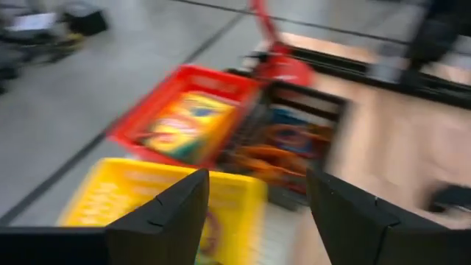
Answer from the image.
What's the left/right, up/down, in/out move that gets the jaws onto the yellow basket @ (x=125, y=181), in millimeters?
Left by 123 mm, down by 70 mm, forward by 111 mm.
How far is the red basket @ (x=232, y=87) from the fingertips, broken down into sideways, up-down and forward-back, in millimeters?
Left by 17 mm, up by 5 mm, forward by 225 mm.
